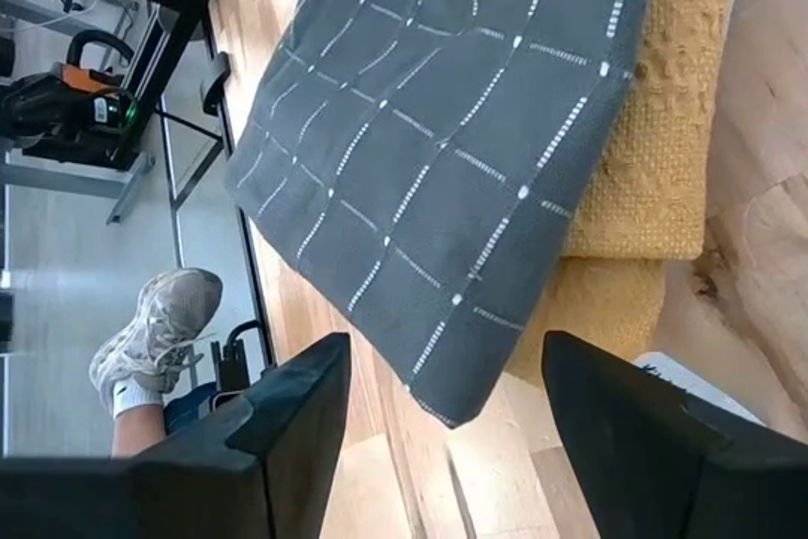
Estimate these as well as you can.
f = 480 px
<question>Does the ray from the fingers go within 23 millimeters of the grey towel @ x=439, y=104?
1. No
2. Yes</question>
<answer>1</answer>
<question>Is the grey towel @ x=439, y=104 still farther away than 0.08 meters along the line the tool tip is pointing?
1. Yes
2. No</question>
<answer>2</answer>
